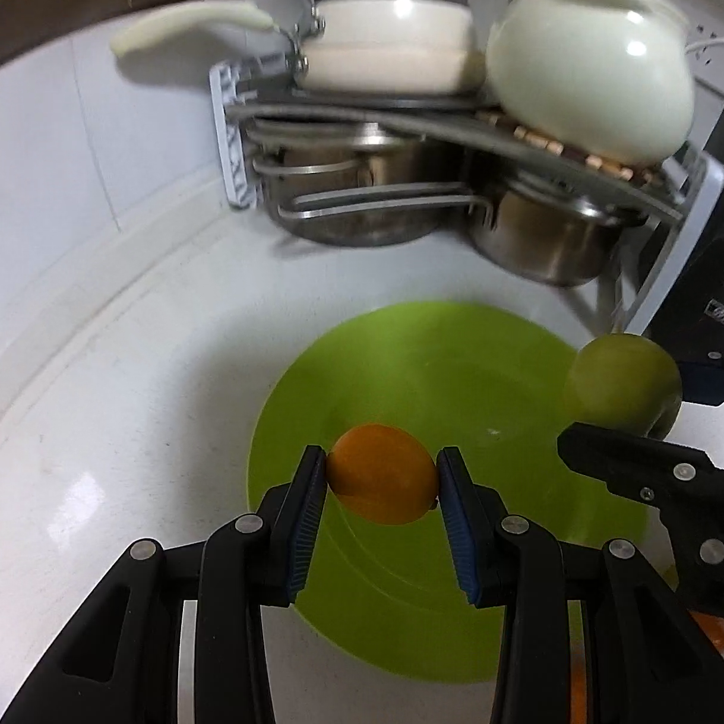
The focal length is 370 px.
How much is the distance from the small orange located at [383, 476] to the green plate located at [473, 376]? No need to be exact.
13 cm
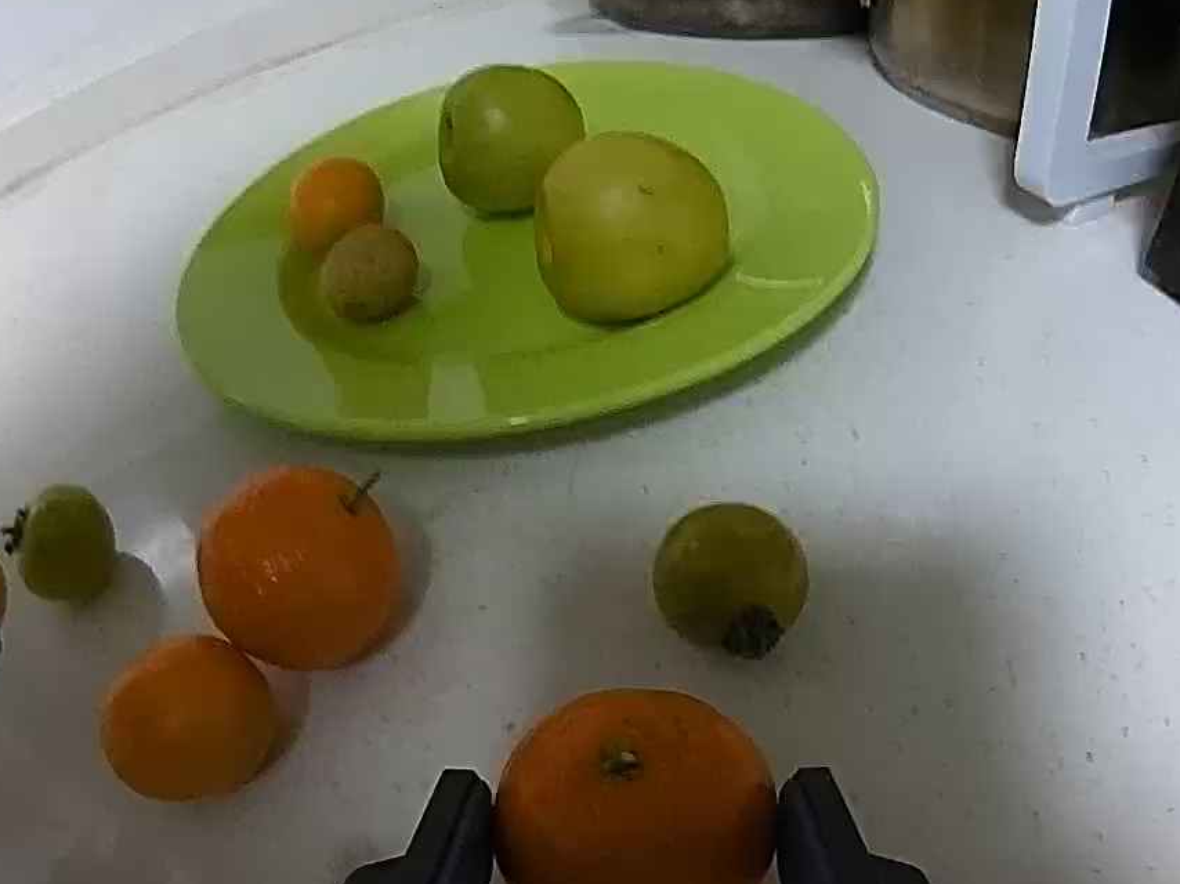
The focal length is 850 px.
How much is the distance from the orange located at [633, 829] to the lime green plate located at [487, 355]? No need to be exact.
15 cm
